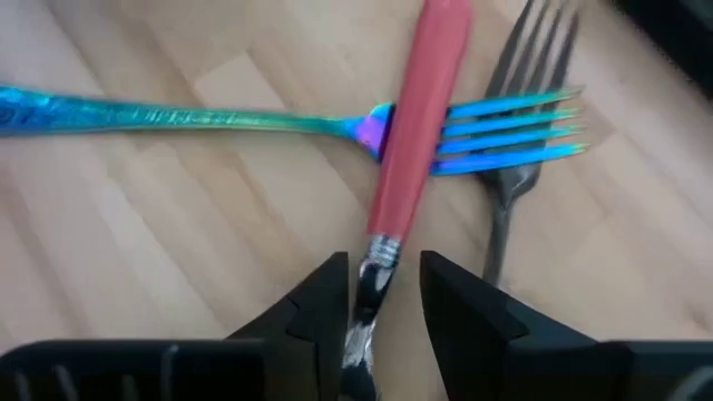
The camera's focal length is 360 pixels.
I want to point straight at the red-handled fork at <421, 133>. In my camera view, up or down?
It's up.
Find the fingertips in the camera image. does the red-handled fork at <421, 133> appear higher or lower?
In the camera image, the red-handled fork at <421, 133> appears higher than the fingertips.
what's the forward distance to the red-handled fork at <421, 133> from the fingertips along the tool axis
0.7 in ahead.
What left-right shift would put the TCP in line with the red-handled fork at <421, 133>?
Maybe 0.4 in right.
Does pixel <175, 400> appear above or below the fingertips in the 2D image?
In the 2D image, pixel <175, 400> is below the fingertips.
